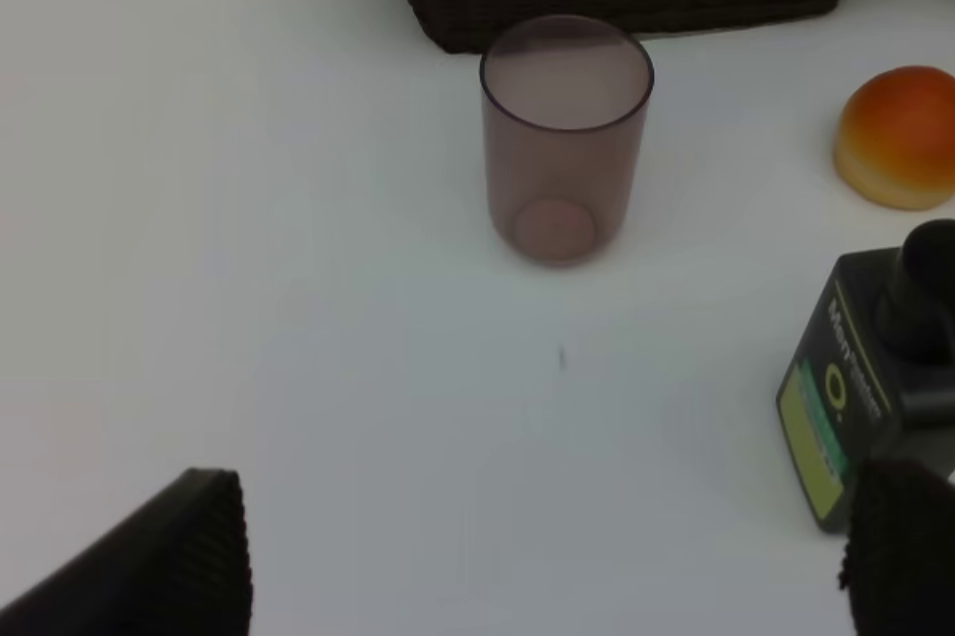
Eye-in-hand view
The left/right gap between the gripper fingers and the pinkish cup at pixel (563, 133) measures 1.4 centimeters right.
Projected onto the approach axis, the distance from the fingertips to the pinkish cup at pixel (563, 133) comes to 24.0 centimeters.
